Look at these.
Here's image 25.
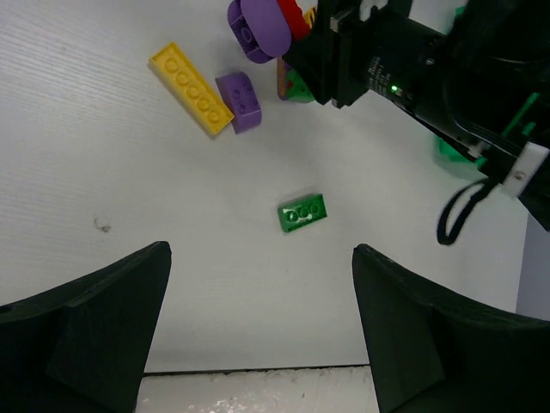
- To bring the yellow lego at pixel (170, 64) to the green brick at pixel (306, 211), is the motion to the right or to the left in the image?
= right
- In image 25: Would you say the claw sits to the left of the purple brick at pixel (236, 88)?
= No
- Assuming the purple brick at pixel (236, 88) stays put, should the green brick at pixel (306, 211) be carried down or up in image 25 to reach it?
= up
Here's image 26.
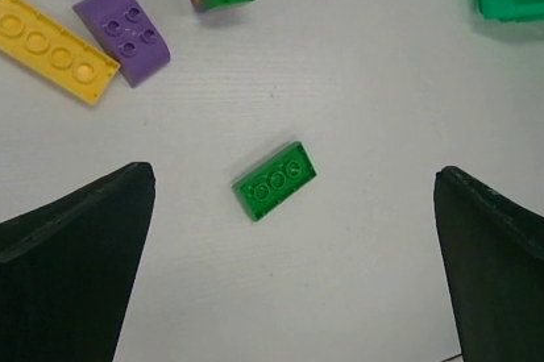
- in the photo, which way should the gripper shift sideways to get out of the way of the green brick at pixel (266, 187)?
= right
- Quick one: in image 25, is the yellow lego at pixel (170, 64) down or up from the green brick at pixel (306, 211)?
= up
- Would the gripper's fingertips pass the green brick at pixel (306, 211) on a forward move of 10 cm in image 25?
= No
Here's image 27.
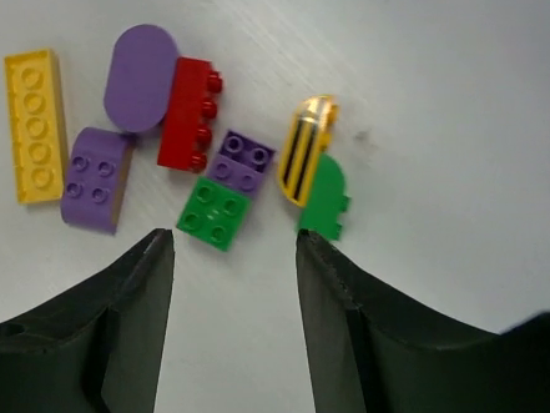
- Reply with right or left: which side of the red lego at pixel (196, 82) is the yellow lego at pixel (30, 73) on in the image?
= left
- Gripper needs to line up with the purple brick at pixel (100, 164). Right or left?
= left
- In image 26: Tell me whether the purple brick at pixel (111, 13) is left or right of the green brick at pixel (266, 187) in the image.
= left
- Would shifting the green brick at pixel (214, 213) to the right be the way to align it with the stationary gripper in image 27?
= Yes
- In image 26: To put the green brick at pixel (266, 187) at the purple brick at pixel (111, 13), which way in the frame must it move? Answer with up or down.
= up
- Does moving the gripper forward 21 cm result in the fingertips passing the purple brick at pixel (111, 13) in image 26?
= Yes
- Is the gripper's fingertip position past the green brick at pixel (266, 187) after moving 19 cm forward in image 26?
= Yes
